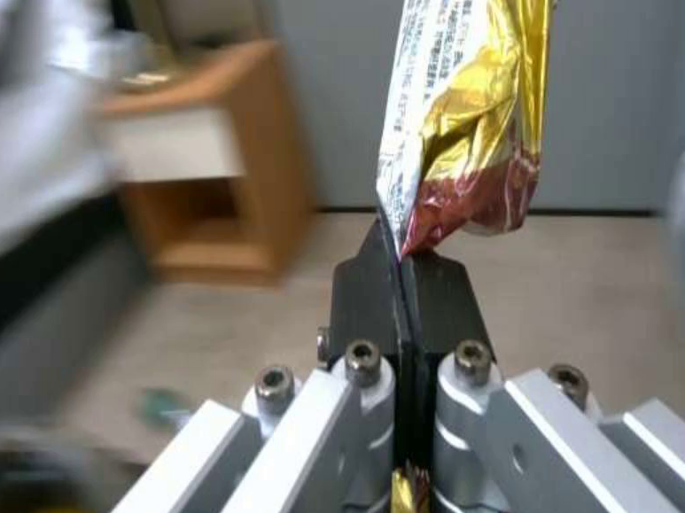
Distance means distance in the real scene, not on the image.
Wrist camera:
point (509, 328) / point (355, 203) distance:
589 mm
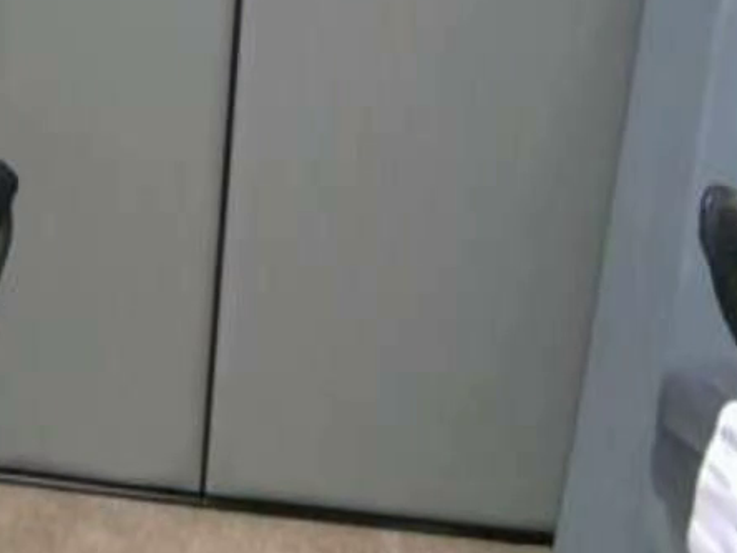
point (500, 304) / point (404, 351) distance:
106 mm
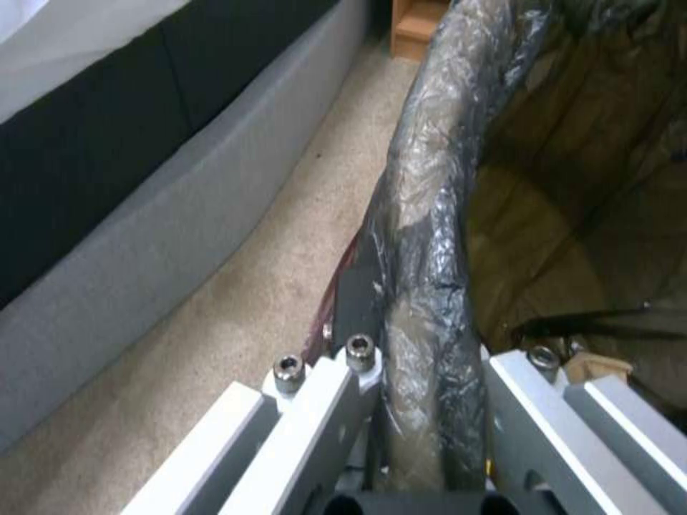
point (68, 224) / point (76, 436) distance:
245 mm
